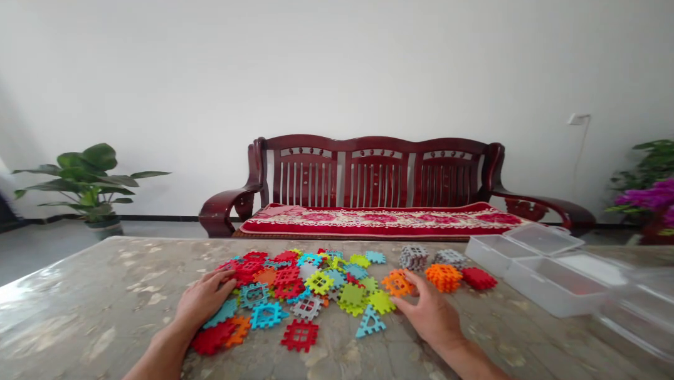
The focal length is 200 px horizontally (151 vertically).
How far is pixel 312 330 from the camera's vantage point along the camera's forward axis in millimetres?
324

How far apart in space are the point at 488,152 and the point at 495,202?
46.8 cm

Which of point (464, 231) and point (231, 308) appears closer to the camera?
point (231, 308)

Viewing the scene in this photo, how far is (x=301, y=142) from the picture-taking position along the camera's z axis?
52.94 inches

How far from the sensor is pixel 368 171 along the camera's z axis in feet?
4.650

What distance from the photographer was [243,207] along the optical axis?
1.146 metres

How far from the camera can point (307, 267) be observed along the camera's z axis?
446 mm

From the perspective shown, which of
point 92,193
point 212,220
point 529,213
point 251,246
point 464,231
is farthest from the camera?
point 92,193

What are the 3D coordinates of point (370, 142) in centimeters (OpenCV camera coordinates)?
(22.7, -43.4, 138.8)

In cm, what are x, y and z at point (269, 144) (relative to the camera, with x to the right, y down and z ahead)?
(-47.1, -42.5, 138.6)

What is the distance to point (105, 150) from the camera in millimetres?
1203

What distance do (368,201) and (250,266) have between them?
1067 millimetres

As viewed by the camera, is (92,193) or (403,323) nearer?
(403,323)

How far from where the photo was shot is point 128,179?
4.138ft

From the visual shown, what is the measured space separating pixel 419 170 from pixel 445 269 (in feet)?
3.669

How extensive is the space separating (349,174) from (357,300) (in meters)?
1.110

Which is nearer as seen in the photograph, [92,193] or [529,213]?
[529,213]

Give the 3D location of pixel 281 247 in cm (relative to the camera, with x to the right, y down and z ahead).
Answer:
(-17.4, 23.4, 59.9)

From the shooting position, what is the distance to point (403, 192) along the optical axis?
143.3 centimetres

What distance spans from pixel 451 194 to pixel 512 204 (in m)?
0.342

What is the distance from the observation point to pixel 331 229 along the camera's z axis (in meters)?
0.938

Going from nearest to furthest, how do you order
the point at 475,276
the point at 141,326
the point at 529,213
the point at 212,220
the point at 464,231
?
the point at 141,326 → the point at 475,276 → the point at 212,220 → the point at 464,231 → the point at 529,213

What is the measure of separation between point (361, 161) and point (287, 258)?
106.9 cm
